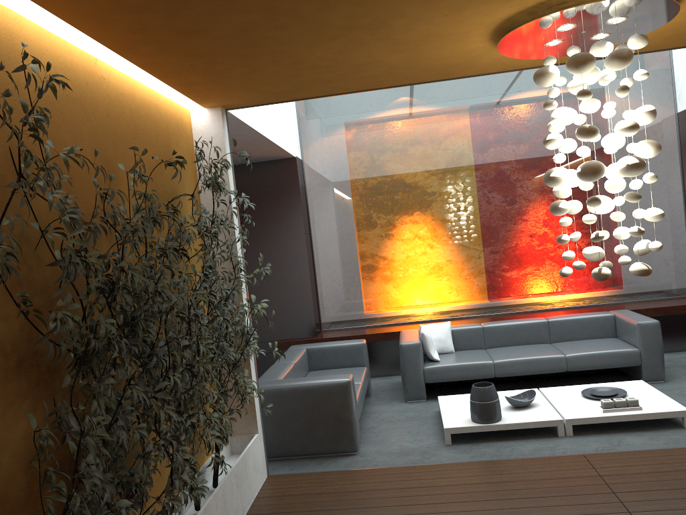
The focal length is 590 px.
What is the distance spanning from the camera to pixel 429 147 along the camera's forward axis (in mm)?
8099

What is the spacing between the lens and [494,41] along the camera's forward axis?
12.4ft

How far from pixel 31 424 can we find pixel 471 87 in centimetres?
725

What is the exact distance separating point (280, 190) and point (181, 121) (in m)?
3.42

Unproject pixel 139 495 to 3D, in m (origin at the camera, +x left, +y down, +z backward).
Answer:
(0.93, 1.09, -2.72)

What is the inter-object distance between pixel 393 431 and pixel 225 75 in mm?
3568

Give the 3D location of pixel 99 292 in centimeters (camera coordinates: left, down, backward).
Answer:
(108, 16, -264)

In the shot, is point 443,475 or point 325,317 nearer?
point 443,475

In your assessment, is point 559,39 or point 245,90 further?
point 245,90

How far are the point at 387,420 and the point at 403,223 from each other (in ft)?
10.0

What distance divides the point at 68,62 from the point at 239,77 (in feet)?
3.94

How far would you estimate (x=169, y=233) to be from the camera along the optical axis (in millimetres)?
3230

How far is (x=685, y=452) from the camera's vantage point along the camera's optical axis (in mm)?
4418

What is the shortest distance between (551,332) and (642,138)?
2975mm

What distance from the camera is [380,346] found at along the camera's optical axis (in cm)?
782

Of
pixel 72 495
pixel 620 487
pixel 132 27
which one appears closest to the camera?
pixel 72 495

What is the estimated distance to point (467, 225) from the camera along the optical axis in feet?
26.6

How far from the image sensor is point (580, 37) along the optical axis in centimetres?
363

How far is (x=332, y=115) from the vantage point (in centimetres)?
822

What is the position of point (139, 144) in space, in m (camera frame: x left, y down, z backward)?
(1.26, -0.70, -3.68)

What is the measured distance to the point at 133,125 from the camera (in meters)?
3.63

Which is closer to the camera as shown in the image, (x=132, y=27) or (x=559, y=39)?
(x=132, y=27)

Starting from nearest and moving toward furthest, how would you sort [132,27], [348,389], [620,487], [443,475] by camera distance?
[132,27] → [620,487] → [443,475] → [348,389]
